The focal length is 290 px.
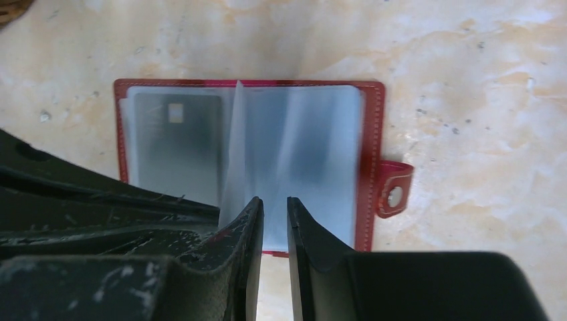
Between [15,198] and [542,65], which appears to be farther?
[542,65]

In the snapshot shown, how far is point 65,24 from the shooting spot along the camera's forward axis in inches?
7.01

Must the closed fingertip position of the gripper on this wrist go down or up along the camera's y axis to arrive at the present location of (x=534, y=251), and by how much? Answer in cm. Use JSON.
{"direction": "down", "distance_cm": 2.8}

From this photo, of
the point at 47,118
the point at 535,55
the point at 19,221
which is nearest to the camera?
the point at 19,221

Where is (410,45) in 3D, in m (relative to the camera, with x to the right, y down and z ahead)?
(0.065, -0.060, 0.147)

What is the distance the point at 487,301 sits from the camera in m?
0.03

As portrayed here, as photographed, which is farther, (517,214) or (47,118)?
(47,118)

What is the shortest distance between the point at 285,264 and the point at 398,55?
136 mm

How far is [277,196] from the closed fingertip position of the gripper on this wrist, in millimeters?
18

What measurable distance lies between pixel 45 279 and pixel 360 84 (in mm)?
149

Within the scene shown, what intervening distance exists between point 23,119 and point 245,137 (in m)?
0.16

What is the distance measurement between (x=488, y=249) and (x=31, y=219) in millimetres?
209

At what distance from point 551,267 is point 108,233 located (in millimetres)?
214

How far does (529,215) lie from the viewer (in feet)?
0.50

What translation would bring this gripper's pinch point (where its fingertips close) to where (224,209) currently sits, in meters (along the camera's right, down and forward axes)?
(-0.026, 0.004, 0.001)

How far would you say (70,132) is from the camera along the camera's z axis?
19.2 centimetres

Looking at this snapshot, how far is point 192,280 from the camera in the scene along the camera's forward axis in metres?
0.04

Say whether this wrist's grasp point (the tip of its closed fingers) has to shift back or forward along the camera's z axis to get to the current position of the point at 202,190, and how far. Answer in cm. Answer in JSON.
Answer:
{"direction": "forward", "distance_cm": 2.2}

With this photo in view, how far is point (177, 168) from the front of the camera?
171 mm

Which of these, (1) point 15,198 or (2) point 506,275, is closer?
(2) point 506,275

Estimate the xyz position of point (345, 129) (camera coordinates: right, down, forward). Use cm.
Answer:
(3.2, -1.7, 15.0)

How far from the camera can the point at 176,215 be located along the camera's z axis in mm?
121

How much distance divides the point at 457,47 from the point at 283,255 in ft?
0.49

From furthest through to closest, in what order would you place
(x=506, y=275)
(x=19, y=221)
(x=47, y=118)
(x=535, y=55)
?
(x=47, y=118) > (x=535, y=55) > (x=19, y=221) > (x=506, y=275)

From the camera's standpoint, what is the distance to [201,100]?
0.530 feet

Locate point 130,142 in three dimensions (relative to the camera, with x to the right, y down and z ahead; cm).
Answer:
(-9.5, -1.2, 17.8)

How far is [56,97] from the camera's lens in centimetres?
18.9
